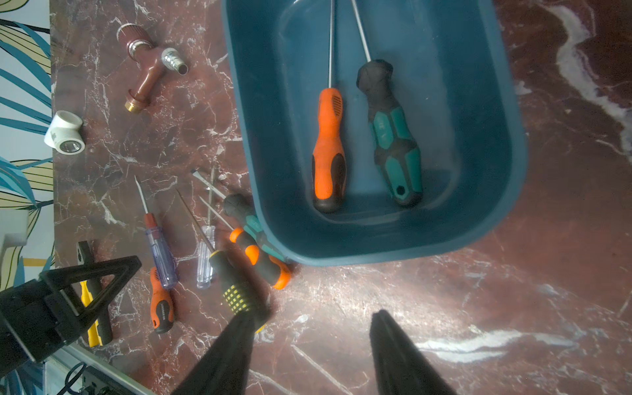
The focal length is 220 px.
- gripper approach offset of the orange-handled screwdriver at [328, 161]: 11.5cm
- shift to point the fingers at the orange-handled screwdriver at [328, 161]: 1.3cm right, 2.9cm up
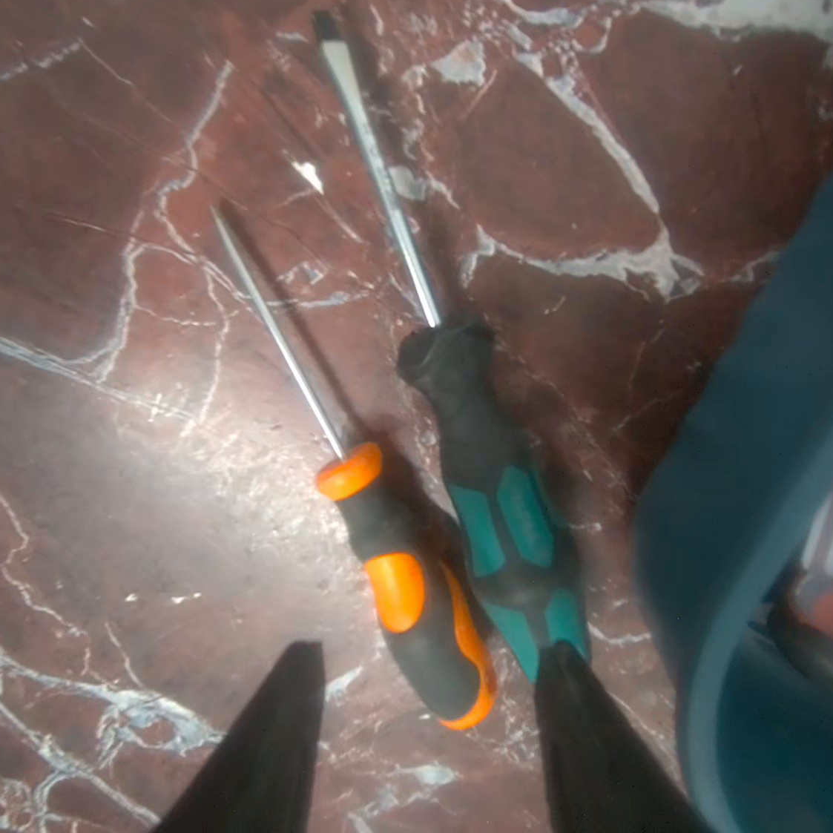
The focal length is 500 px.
- gripper approach offset of the screwdriver at [521, 552]: 3.1cm
